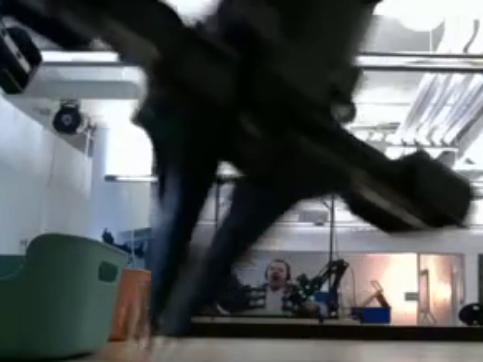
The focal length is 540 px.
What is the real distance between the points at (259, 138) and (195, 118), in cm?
9.4
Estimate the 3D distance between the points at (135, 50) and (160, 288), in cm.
7.9
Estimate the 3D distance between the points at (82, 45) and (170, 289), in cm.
9.7
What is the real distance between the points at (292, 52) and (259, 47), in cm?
1.3
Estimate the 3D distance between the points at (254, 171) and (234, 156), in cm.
7.5
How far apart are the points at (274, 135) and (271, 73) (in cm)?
2.2
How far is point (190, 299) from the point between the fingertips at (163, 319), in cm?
1.3
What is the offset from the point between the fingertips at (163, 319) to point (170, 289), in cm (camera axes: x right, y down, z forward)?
0.4, -1.0, -0.8
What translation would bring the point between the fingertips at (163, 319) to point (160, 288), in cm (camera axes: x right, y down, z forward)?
0.1, -1.1, -0.9
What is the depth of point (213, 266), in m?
0.176
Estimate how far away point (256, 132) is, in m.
0.250
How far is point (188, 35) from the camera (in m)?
0.166
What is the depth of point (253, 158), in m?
0.267
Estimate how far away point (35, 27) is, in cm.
18.9
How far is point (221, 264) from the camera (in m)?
0.177
